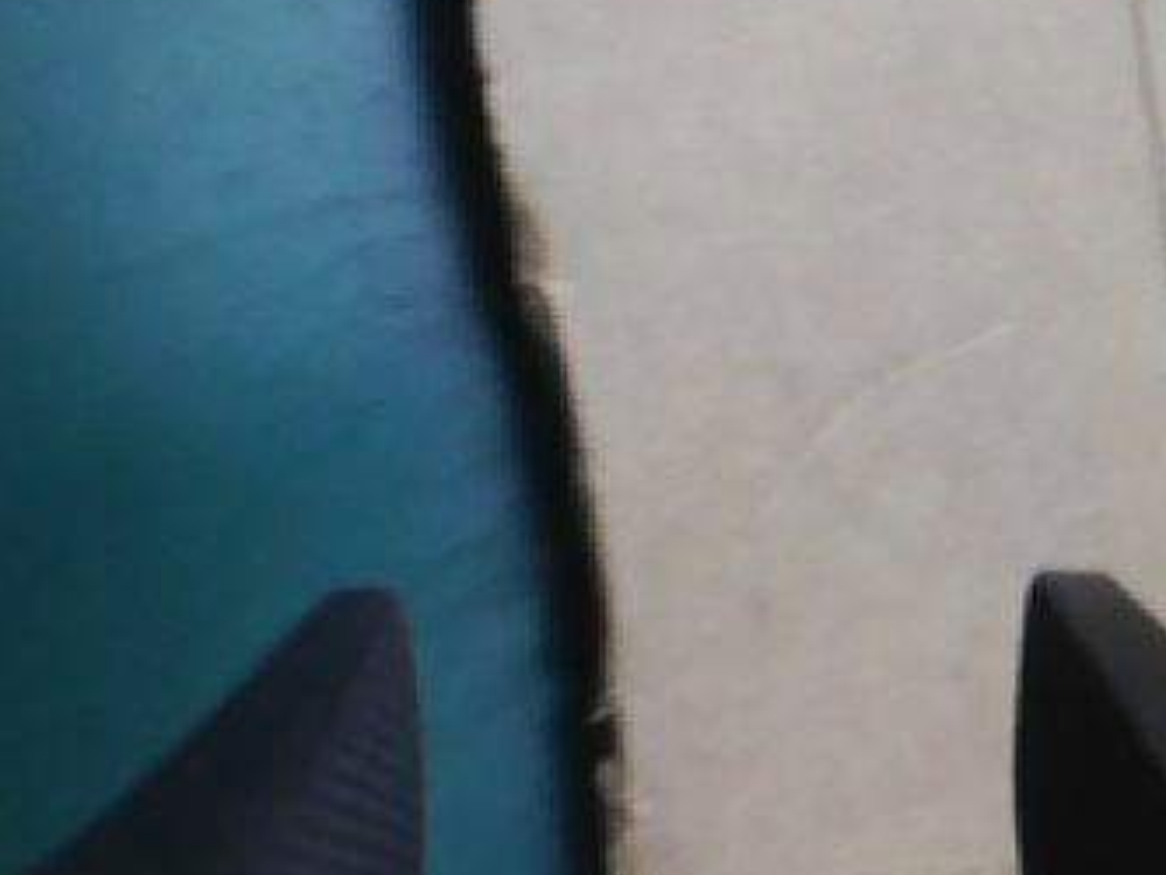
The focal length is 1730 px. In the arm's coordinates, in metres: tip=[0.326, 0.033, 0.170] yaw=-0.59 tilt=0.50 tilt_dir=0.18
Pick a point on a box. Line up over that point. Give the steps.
Box: at (1003, 26)
Spot straight below the gripper: (426, 500)
Gap right in the image ≈ 0.082 m
Gap up in the image ≈ 0.060 m
Image right, in the arm's axes = (cos(yaw), sin(yaw)) = (cos(-0.59), sin(-0.59)) = (0.831, -0.556)
Image up, in the arm's axes = (-sin(yaw), cos(yaw)) = (0.556, 0.831)
Move = gap right × image right + gap up × image up = 0.082 × (0.831, -0.556) + 0.060 × (0.556, 0.831) = (0.102, 0.004) m
New position = tip + move = (0.326, 0.033) + (0.102, 0.004) = (0.428, 0.037) m
Length of the move = √(0.102² + 0.004²) = 0.102 m
Lined up already (within 0.02 m)? 0.102 ≥ 0.02, so no
